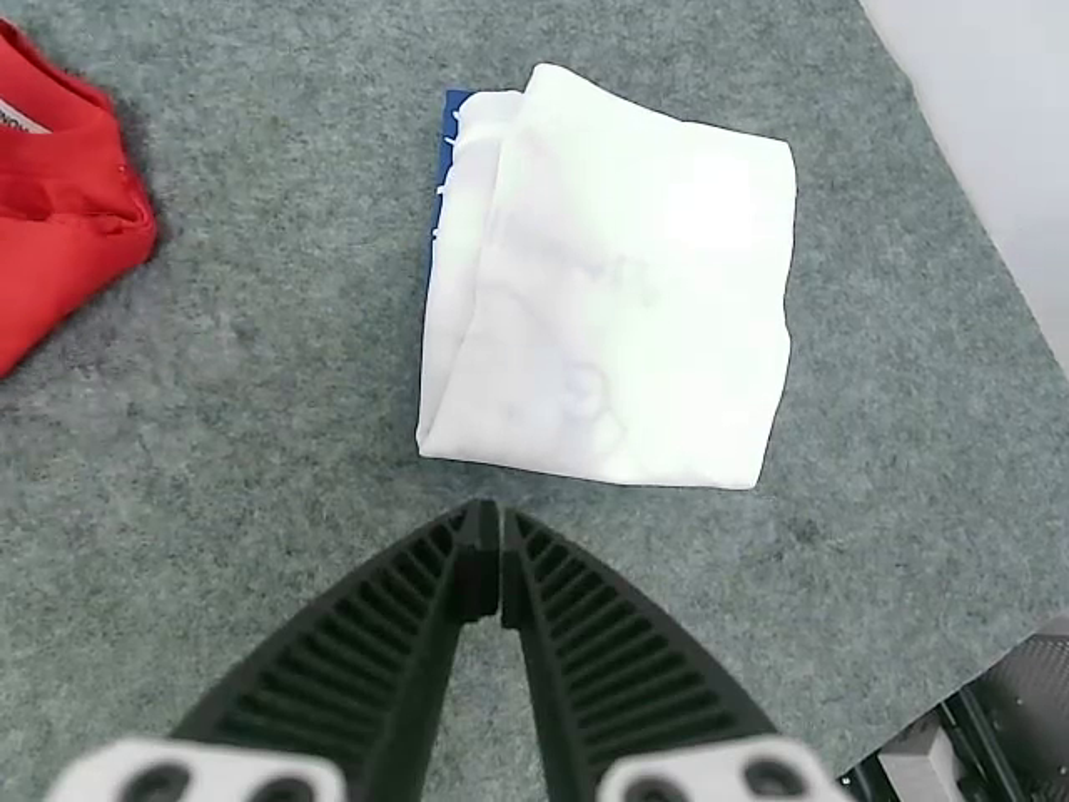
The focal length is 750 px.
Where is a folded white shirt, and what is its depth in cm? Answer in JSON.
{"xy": [617, 284], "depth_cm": 30.2}
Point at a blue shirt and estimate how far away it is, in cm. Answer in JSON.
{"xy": [448, 126], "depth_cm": 34.7}
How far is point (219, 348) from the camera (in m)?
0.317
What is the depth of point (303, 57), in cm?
35.3
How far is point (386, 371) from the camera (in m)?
0.330
